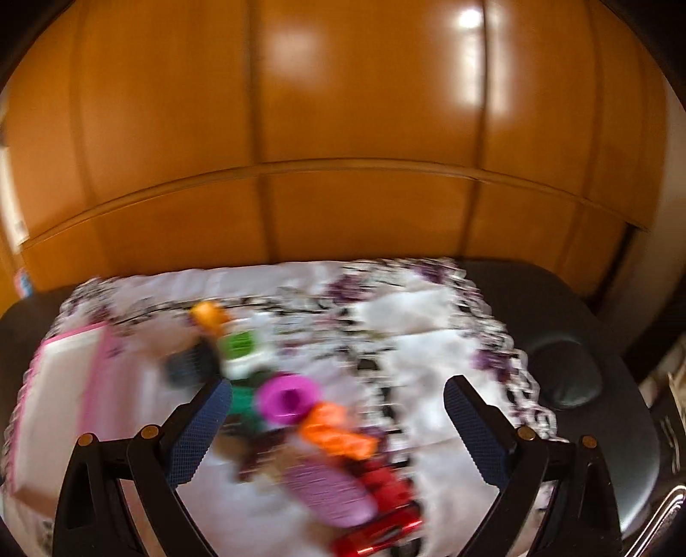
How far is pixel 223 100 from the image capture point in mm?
287

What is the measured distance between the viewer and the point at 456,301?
0.36 m

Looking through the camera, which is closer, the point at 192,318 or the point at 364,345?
the point at 364,345

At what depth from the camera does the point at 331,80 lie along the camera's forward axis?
290mm

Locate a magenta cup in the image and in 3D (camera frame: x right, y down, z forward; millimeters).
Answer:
[285,399], at (-47, 92, 227)

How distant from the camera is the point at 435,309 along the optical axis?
0.35m

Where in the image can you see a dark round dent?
(566,377)

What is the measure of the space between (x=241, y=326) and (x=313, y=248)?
235mm

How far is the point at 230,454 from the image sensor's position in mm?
201

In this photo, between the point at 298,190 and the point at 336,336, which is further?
the point at 298,190

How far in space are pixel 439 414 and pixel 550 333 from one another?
249mm

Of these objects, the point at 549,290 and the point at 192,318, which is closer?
the point at 192,318

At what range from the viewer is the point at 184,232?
0.42 meters

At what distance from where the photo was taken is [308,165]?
379 mm

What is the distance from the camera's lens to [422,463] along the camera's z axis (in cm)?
19.6

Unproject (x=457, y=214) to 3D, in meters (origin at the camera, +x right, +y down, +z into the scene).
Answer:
(0.230, -0.162, 0.451)

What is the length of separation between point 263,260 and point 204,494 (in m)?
0.41

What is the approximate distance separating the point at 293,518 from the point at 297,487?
0.111ft

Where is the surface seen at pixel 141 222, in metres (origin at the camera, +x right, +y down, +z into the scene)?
(-0.379, -0.148, 0.390)
